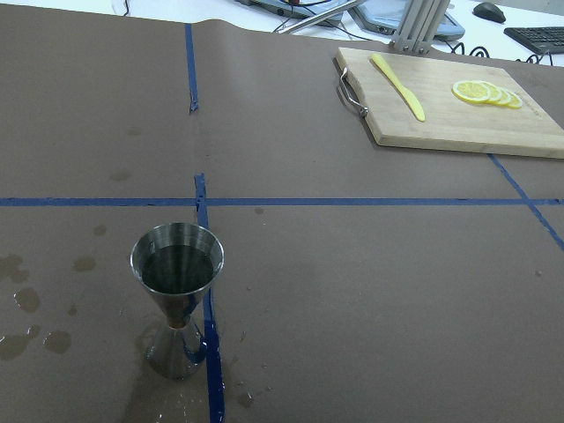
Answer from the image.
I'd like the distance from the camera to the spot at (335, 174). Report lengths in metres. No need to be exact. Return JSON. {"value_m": 0.48}
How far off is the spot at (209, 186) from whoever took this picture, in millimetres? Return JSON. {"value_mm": 422}
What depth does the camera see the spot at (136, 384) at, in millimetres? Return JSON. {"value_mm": 279}
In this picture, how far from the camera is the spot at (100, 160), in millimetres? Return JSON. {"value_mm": 416}
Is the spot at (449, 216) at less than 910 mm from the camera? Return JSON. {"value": true}
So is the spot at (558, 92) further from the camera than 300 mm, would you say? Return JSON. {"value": true}
